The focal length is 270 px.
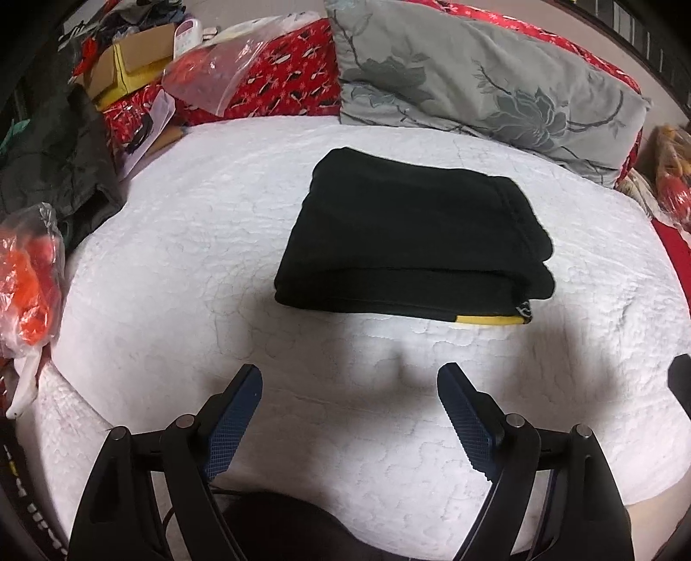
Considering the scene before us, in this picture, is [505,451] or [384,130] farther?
[384,130]

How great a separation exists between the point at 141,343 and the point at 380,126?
513 millimetres

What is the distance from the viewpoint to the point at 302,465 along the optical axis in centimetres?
15.8

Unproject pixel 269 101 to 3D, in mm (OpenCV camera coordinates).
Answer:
(-183, -449, 503)

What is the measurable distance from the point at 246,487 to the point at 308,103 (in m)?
0.67

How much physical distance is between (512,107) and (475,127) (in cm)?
8.8

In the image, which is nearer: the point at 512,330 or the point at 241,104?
the point at 512,330

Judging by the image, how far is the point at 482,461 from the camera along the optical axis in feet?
0.22

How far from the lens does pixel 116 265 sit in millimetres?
285

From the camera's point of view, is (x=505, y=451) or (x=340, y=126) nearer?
(x=505, y=451)

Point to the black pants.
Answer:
(410, 242)

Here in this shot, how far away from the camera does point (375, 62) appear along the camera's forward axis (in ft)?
1.09

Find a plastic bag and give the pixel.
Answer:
(207,74)

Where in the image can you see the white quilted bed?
(182,259)

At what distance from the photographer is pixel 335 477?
0.15m

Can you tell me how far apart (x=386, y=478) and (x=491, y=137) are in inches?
21.22

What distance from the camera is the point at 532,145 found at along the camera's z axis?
0.37 meters

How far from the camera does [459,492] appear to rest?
14.3 cm

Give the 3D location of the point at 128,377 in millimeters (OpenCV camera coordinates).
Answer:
(-220, 87, 196)

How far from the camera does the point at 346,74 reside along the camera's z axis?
365mm
